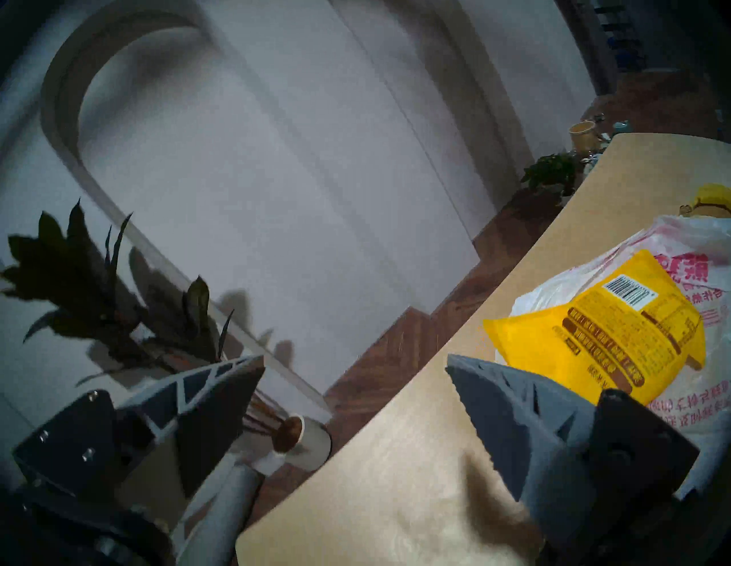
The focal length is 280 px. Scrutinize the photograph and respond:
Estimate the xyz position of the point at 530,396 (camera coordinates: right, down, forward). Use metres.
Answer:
(0.050, 0.034, 0.076)

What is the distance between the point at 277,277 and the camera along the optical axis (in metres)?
1.404

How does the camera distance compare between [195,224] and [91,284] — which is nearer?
[91,284]

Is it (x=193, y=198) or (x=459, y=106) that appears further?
(x=459, y=106)

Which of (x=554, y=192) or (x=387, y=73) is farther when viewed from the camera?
(x=554, y=192)

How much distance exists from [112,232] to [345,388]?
4.473 feet

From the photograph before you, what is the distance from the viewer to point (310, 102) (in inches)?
44.25

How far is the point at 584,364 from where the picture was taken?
264mm

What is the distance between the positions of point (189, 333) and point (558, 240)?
1205 mm

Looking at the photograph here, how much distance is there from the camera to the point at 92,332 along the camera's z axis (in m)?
0.744

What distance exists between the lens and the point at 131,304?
3.173 ft

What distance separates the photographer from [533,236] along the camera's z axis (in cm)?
160.3

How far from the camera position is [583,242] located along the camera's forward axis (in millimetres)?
421

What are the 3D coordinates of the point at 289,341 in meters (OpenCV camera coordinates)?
(-0.392, 0.332, 1.507)

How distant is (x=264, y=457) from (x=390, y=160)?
1679 millimetres

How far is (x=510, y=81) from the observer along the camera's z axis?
1.538 meters

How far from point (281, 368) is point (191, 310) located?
1.890ft

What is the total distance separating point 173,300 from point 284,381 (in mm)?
636

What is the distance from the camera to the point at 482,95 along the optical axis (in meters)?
1.704

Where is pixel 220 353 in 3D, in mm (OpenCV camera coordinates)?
(-600, 308, 1135)

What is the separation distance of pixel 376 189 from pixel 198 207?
2.725 ft

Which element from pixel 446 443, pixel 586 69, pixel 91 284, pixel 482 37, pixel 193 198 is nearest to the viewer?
pixel 446 443

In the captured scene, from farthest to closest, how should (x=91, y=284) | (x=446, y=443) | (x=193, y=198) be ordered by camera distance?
(x=193, y=198) → (x=91, y=284) → (x=446, y=443)
